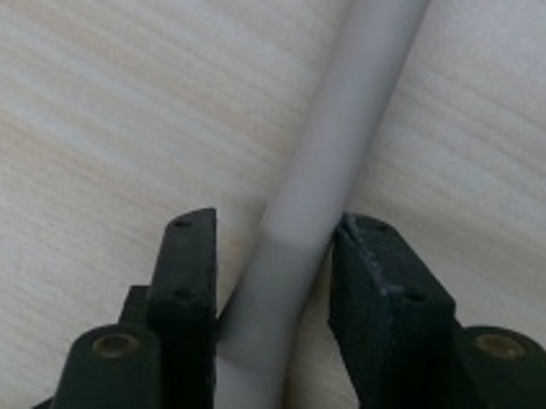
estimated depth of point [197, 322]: 7 centimetres
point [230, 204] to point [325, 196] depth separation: 3 centimetres
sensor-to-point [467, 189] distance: 12 centimetres
